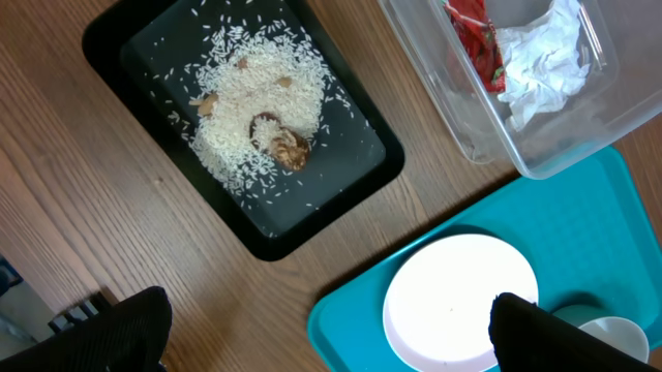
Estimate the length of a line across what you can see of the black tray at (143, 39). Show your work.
Real span ~ 19.9 cm
Opposite edges: (172, 159), (324, 32)
Apparent span = sqrt((324 - 172)**2 + (159 - 32)**2) = 198 px
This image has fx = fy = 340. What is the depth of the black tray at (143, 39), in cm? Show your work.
Depth = focal length * real span / apparent span = 340 * 19.9 / 198 = 34.2 cm
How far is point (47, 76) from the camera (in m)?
0.32
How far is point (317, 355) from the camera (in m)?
0.41
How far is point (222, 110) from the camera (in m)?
0.34
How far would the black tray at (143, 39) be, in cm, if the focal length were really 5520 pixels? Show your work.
Depth = focal length * real span / apparent span = 5520 * 19.9 / 198 = 554.8 cm
